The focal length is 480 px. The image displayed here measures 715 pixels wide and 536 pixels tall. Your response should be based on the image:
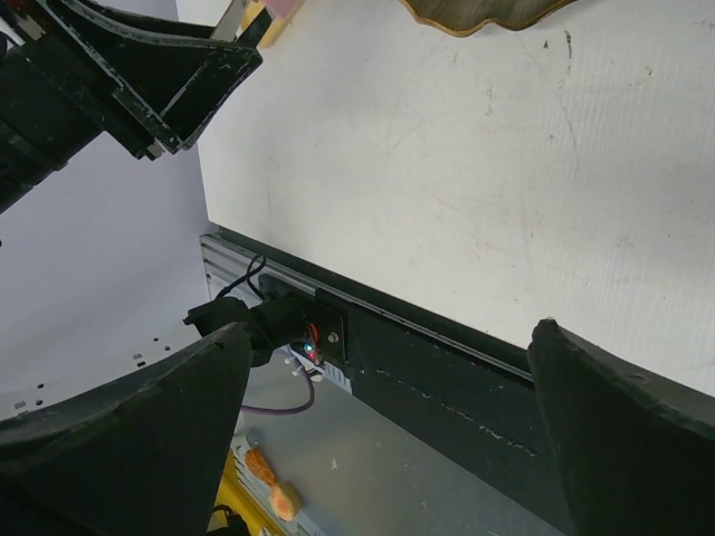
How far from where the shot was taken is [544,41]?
0.324m

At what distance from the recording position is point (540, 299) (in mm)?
379

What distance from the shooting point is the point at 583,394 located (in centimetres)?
10.5

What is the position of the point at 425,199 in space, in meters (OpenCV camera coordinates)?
(0.064, -0.064, 0.447)

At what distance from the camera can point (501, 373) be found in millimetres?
432

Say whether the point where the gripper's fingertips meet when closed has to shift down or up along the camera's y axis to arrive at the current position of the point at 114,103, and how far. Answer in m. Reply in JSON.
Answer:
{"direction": "up", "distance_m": 0.111}

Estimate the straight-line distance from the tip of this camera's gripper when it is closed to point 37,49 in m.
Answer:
0.236

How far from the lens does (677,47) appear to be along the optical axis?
10.45 inches

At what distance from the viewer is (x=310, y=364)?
70.1cm

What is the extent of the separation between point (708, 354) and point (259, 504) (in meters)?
0.977

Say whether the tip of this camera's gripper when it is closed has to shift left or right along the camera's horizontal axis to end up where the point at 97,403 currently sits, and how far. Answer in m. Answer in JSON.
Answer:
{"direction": "left", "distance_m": 0.056}

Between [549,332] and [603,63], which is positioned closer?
[549,332]

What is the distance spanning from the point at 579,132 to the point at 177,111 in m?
0.262

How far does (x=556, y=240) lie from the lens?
35.5cm

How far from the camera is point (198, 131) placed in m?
0.313

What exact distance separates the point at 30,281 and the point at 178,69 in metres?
0.611

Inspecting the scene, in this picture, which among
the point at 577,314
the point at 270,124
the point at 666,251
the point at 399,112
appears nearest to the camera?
the point at 666,251

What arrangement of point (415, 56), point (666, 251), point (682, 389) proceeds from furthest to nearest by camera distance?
point (415, 56)
point (666, 251)
point (682, 389)

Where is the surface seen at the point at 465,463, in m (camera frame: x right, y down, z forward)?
(0.114, 0.207, 0.498)

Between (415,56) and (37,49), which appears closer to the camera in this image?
(37,49)

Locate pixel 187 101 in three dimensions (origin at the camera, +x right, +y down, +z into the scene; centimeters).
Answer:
(-10.3, -10.2, 30.2)

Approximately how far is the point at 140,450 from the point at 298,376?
2.175ft

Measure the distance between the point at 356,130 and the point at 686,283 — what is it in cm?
32.8

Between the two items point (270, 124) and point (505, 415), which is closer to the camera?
point (505, 415)

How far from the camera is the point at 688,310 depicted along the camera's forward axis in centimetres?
29.5

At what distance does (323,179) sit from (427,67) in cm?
19.5

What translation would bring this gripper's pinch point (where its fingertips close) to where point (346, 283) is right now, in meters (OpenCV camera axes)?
(-0.022, -0.001, 0.441)
